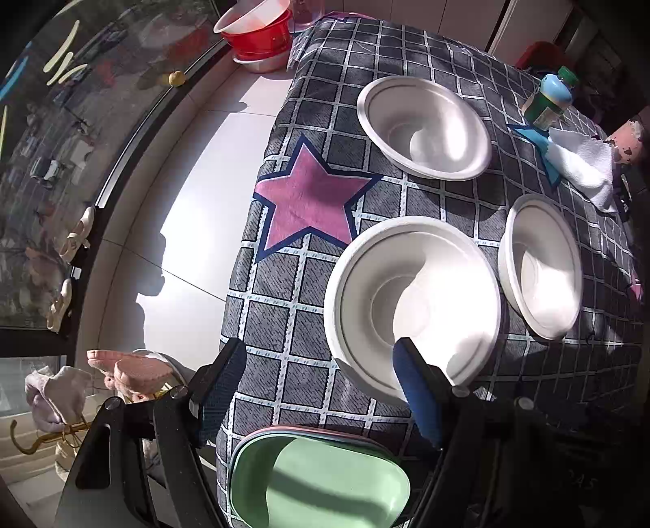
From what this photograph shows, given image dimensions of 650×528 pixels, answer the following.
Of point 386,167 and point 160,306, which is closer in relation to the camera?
point 386,167

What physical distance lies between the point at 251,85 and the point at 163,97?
1.155 feet

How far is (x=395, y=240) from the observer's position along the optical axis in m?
0.17

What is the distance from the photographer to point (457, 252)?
16.6 centimetres

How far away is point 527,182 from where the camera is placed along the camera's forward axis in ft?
0.65

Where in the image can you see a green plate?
[325, 483]

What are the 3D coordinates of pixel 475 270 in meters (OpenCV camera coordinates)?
(0.116, -0.005, 0.162)

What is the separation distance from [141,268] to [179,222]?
192 millimetres

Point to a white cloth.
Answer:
[581, 166]

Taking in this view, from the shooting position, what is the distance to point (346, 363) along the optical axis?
0.16 m

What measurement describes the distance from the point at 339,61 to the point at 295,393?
37.2cm

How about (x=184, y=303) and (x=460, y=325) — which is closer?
(x=460, y=325)

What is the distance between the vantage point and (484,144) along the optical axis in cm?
17.9

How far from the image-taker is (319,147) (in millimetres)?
207

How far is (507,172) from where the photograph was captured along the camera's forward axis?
0.20 meters

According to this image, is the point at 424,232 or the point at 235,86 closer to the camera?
the point at 424,232

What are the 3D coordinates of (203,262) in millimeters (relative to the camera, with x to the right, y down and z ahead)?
(-325, -38, 638)

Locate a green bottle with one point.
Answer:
(548, 101)

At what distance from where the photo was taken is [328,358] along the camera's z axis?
17.9 cm

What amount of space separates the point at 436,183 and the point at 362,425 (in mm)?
219
